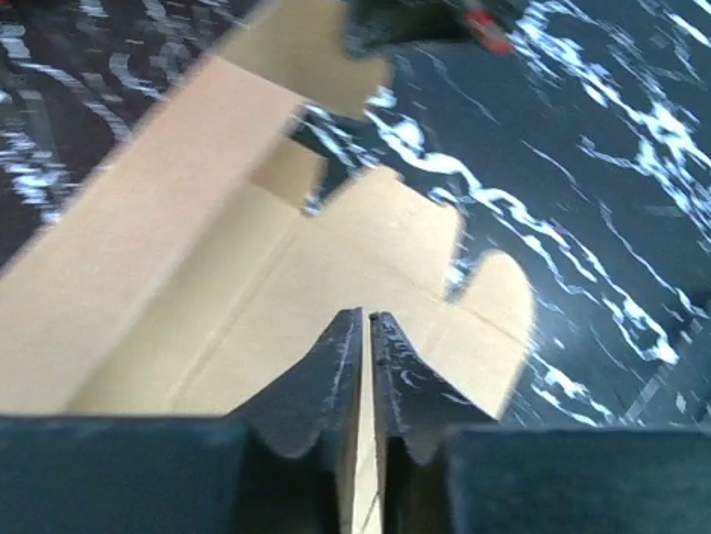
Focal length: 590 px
Q1. Report the depth difference of the point at x=397, y=94 with respect to the point at x=50, y=185. Give it in cm. No need to be exact. Digits only.
A1. 6

Q2. What's the depth of the point at x=93, y=270 in this frame? Give it in cm. No need to be exact. Digits only.
A2. 20

Q3. What depth does the camera see the point at x=417, y=260 at? Give it in cm. No need to be exact. Digits only.
A3. 32

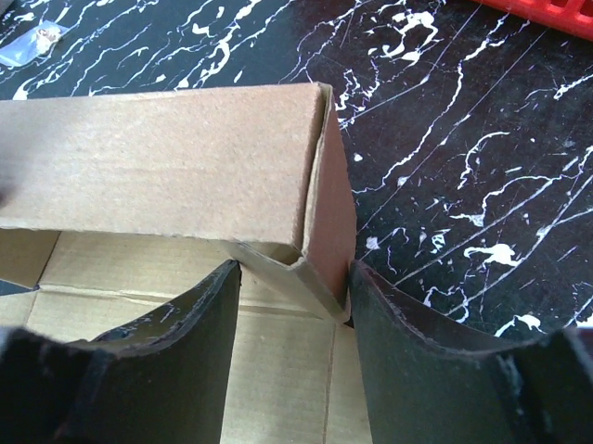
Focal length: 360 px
Q4. Report the depth difference of the point at x=436, y=142 with respect to the point at x=375, y=362. Give it in cm. No need to be exact. Digits only.
A4. 8

Q5. What's the depth of the point at x=577, y=127 in this frame? Give it in cm. No need to be exact. Digits only.
A5. 17

Q6. What depth does the camera see the point at x=349, y=352 at? Give it in cm. No need to be exact. Digits only.
A6. 15

